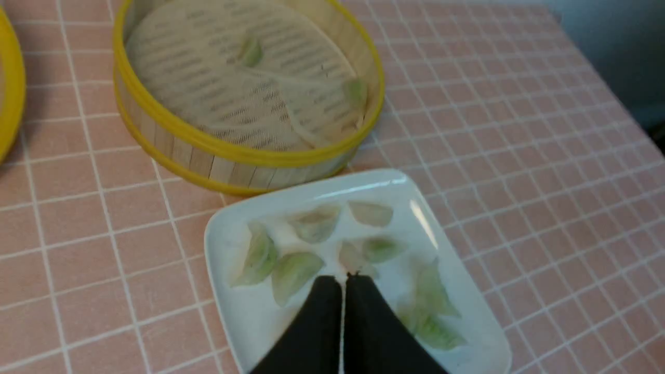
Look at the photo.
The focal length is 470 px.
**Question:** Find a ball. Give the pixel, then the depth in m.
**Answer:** This photo doesn't show any ball.

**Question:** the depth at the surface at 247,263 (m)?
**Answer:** Its depth is about 0.398 meters.

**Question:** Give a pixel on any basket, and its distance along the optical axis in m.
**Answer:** 239,155, 0.390 meters

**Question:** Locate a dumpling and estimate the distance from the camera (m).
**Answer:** 293,269, 0.405 meters

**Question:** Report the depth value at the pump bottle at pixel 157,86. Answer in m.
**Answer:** I can't see the pump bottle here.

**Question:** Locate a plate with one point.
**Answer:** 223,243

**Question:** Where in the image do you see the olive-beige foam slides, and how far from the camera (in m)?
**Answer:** I can't tell, because I don't see any olive-beige foam slides.

